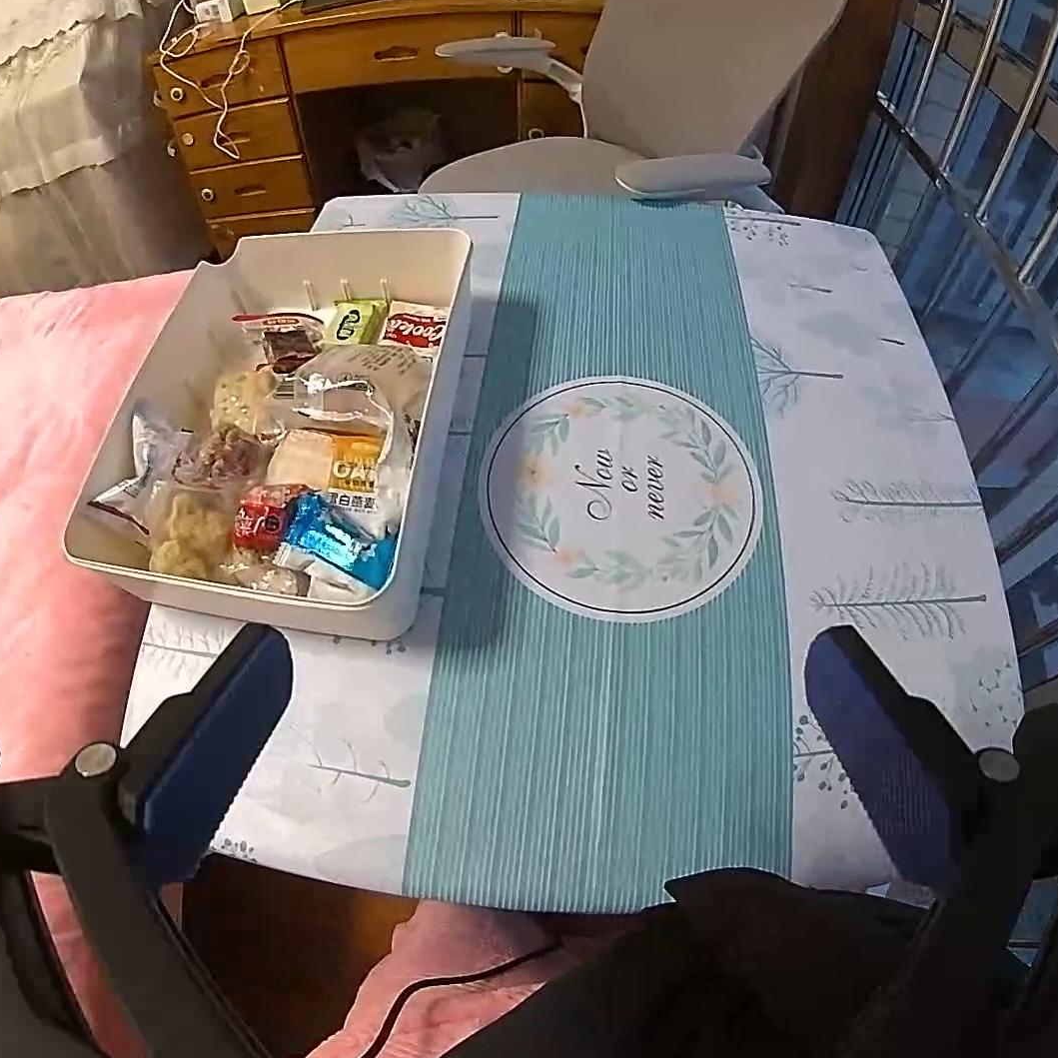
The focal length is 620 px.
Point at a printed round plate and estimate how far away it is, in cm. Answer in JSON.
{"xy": [620, 498], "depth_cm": 43.8}
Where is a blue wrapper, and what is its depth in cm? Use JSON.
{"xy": [321, 529], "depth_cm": 34.3}
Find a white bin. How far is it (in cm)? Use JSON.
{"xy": [198, 345], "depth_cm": 47.1}
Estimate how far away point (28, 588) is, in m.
0.504
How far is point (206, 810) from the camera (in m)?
0.077
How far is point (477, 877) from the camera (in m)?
0.295
